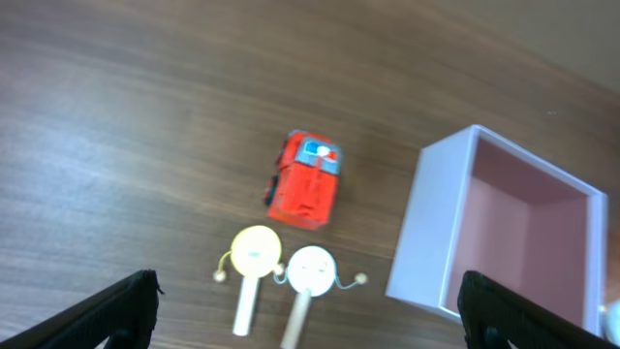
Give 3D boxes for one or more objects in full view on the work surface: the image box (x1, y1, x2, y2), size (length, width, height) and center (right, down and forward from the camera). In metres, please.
red toy car: [264, 131, 342, 230]; [0.089, 0.056, 0.072]; [-0.010, 0.007, 0.314] m

